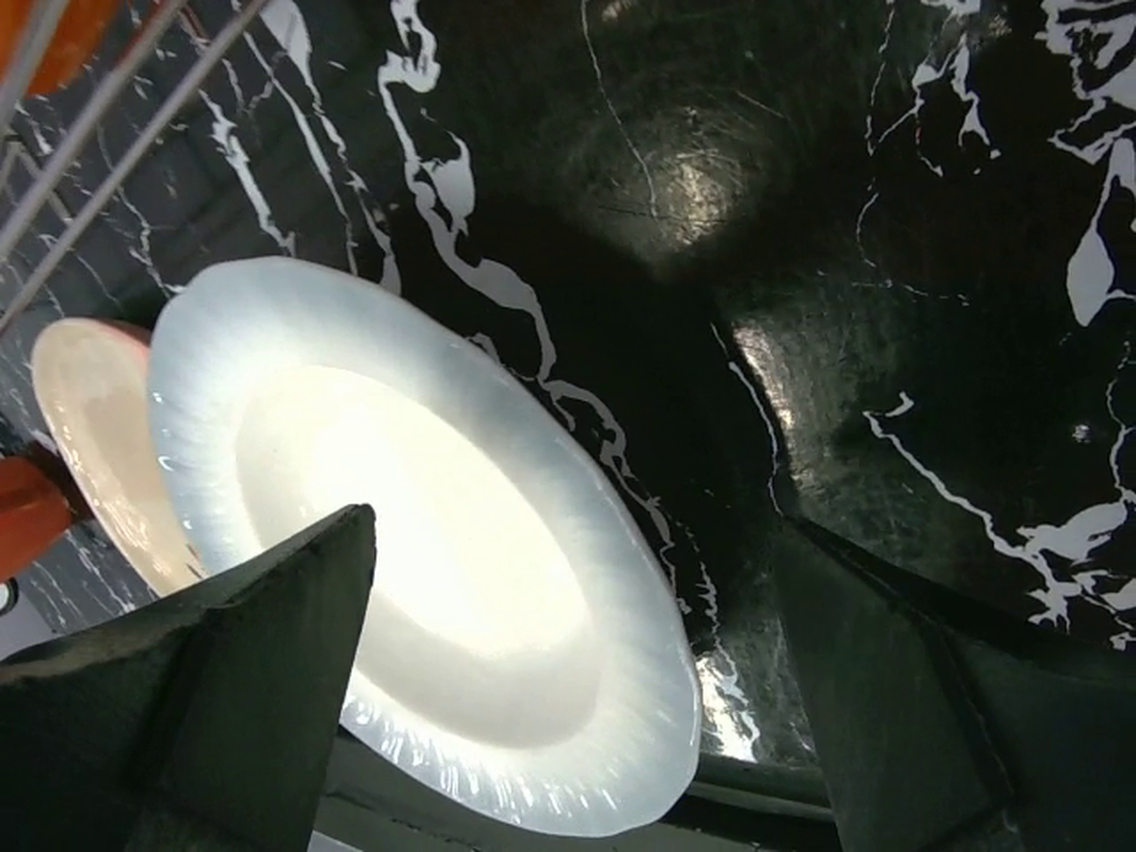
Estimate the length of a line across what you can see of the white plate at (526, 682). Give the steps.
Real span: about 19.5 cm
Edge pixels: (193, 282), (663, 812)
Apparent span = sqrt((663 - 193)^2 + (812 - 282)^2) = 708 px
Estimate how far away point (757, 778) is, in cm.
23.4
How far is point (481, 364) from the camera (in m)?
0.145
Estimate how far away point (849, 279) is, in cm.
13.9
